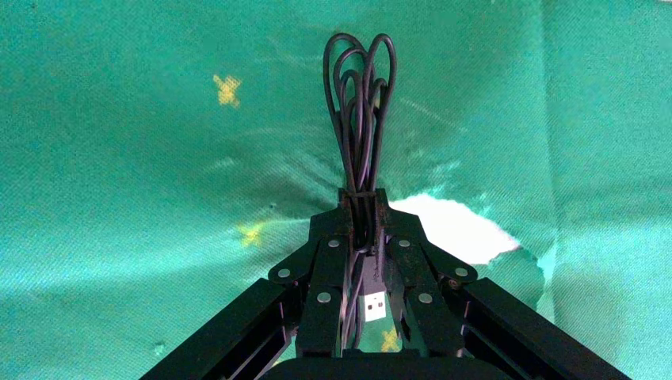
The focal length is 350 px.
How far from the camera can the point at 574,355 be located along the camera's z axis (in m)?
0.072

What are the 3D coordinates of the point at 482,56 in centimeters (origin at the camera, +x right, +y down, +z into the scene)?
(7.2, -6.9, 17.3)

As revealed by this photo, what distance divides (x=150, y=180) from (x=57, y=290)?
0.066m

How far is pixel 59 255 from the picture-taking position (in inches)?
6.12

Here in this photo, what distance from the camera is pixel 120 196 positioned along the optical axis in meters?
0.157

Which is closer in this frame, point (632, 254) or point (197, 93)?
point (197, 93)

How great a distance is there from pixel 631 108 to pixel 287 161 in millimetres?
188

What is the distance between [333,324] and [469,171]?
0.126 m

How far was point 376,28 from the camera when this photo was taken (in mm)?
165

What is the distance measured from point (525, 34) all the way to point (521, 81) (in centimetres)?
2.4

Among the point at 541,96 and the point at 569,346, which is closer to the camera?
the point at 569,346

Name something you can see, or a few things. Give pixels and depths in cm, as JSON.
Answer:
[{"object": "USB plug", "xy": [374, 305], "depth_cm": 15.8}]

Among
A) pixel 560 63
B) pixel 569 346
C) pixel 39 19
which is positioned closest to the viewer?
pixel 569 346

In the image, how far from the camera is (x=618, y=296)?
0.195 metres

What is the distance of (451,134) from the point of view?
0.174 meters

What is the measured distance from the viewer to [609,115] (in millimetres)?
185

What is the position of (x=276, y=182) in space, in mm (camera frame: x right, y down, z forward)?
(-30, -5, 165)

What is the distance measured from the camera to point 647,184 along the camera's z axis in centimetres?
19.2
